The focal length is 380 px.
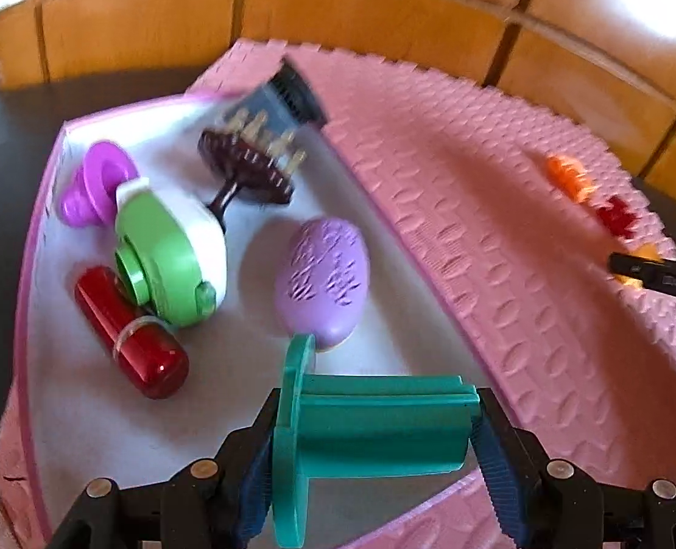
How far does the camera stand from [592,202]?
1.071 feet

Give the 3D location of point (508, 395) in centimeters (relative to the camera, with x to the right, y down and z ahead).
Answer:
(8.7, 6.2, 17.2)

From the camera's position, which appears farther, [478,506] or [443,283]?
[443,283]

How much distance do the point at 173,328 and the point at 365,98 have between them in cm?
30.4

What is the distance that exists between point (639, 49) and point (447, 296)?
0.58 meters

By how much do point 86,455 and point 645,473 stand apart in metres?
0.30

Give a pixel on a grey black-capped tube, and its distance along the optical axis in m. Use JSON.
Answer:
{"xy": [280, 106], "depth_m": 0.216}

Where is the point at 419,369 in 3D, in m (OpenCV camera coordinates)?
(0.038, 0.045, 0.171)

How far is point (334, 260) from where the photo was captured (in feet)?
0.56

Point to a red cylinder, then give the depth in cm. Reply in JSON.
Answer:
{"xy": [131, 332], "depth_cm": 13.3}

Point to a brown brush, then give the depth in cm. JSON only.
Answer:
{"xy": [253, 164], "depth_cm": 17.6}

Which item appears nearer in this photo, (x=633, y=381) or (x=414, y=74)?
(x=633, y=381)

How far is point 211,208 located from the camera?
19.1 cm

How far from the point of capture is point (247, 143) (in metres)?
0.18

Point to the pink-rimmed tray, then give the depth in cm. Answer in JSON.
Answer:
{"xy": [79, 420], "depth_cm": 12.7}

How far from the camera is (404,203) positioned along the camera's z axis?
257 mm

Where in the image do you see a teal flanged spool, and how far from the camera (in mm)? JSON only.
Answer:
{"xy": [365, 429], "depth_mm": 94}

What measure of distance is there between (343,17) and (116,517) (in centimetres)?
54.8

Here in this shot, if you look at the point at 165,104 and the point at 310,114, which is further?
the point at 165,104

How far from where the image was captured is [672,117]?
0.43m

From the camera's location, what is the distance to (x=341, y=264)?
0.17 metres

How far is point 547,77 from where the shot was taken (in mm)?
453
